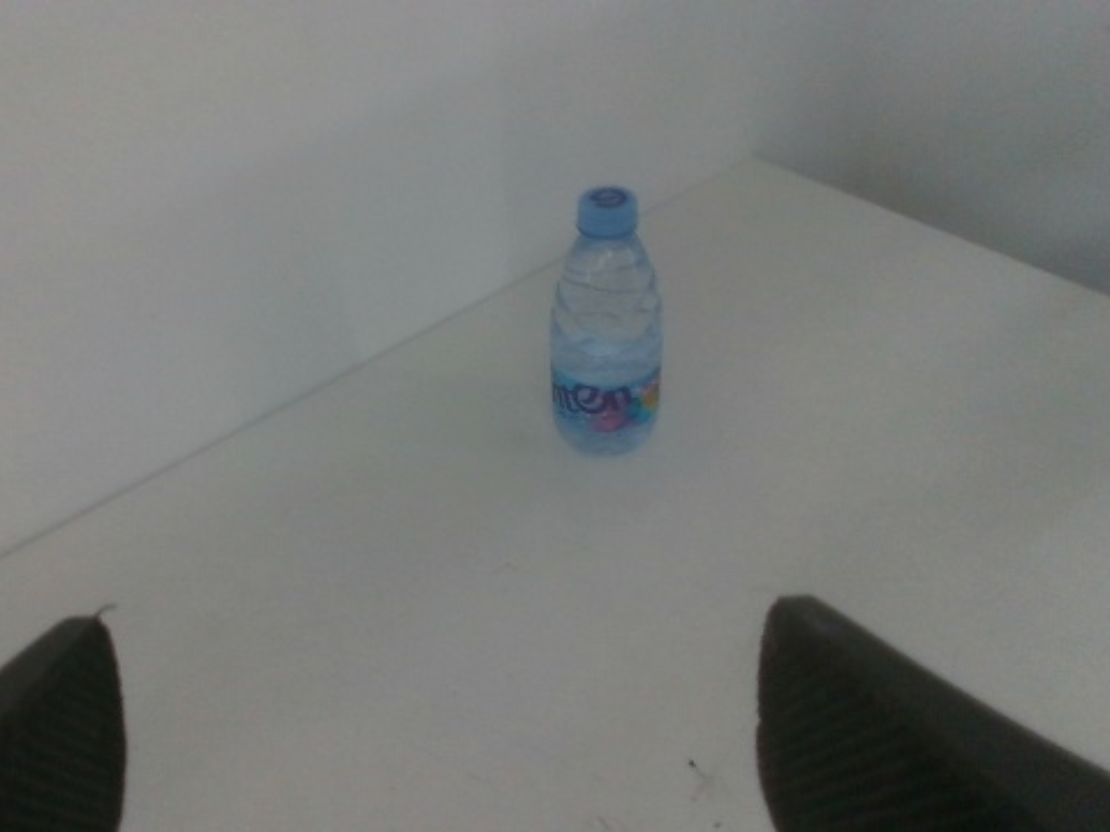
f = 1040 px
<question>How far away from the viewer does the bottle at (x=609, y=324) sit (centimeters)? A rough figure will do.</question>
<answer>approx. 57 centimeters</answer>
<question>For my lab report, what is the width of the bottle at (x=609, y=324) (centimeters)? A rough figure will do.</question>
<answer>approx. 6 centimeters</answer>
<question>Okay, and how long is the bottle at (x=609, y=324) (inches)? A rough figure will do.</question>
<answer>approx. 6 inches</answer>
